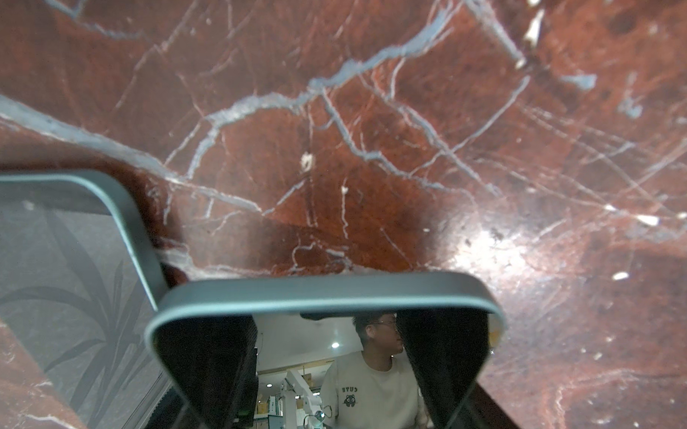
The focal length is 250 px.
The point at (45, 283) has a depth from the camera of 93mm.
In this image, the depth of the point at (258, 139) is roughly 70mm.
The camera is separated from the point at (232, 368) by 73mm.
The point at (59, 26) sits 62mm from the camera.
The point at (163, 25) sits 61mm from the camera.
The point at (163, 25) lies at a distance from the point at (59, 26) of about 28mm.
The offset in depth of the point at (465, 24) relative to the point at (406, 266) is -25mm.
